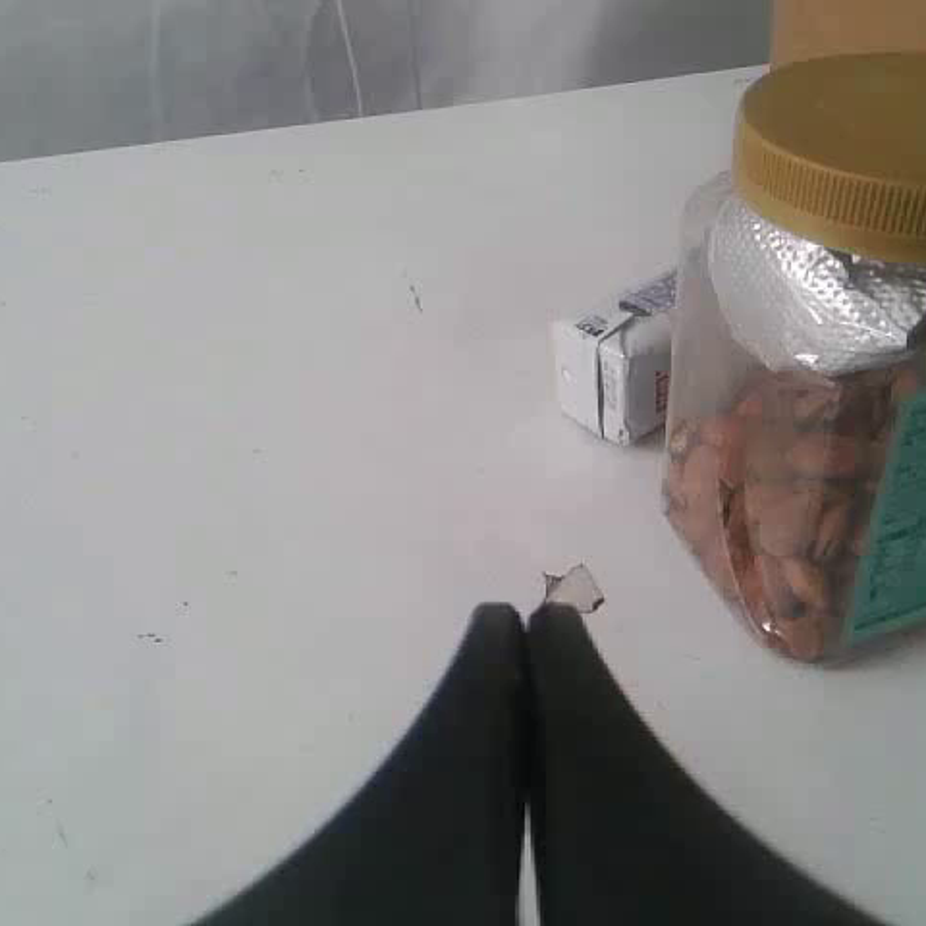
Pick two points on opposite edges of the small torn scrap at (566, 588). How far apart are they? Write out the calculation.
Real span ≈ 1.9 cm
Edge pixels: (544, 588), (600, 588)
Span in pixels = 600 − 544 = 56 px
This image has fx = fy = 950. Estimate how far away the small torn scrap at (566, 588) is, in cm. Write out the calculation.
Distance = focal length × real span ÷ span in pixels = 950 × 1.9 ÷ 56 = 32.2 cm
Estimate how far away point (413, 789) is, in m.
0.076
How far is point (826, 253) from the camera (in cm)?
21.9
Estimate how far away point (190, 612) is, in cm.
31.8
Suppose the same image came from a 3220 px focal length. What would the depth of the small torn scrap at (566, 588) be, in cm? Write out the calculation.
Distance = focal length × real span ÷ span in pixels = 3220 × 1.9 ÷ 56 = 109.2 cm
